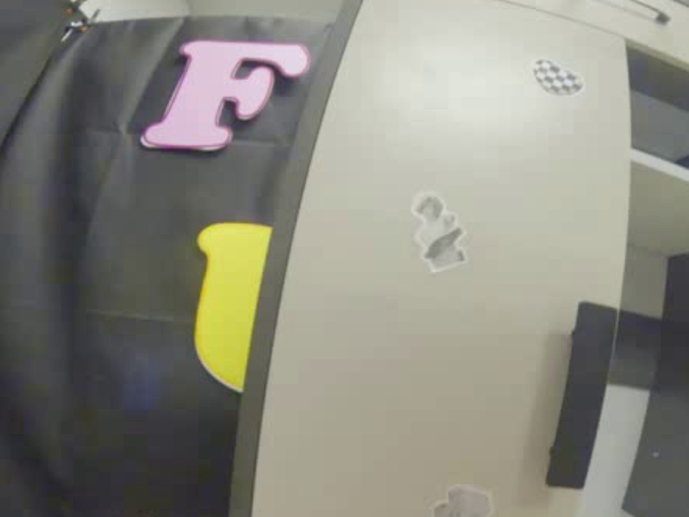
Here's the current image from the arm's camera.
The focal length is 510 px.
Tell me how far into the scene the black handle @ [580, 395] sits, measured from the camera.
314 mm.
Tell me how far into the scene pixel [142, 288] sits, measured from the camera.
866 mm.
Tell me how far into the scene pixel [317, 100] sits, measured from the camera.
407 mm.
